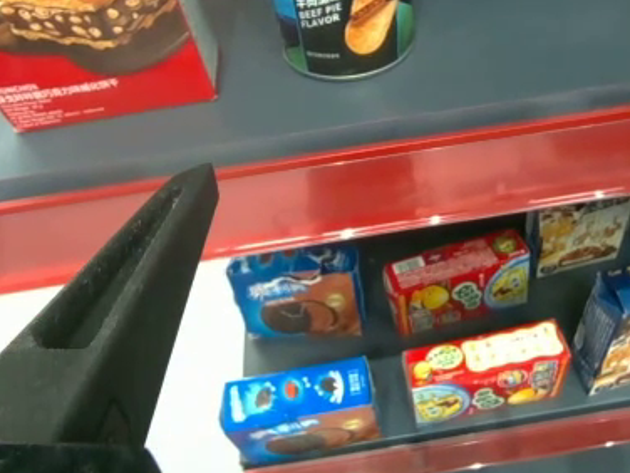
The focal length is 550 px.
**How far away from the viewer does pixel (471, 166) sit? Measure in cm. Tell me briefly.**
The depth is 21.8 cm.

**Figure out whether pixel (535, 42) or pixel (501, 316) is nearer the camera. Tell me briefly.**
Looks like pixel (535, 42).

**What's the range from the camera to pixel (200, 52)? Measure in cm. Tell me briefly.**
23.2 cm.

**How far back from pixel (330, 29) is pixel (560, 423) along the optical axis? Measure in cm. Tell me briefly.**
It's 28.8 cm deeper.

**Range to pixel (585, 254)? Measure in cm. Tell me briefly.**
That's 59.8 cm.

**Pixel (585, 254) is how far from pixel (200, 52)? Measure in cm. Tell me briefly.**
The distance is about 52.2 cm.

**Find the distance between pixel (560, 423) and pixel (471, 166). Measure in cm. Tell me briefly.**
Around 40.5 cm.

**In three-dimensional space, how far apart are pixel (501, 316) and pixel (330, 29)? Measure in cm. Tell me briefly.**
Best guess: 45.9 cm.

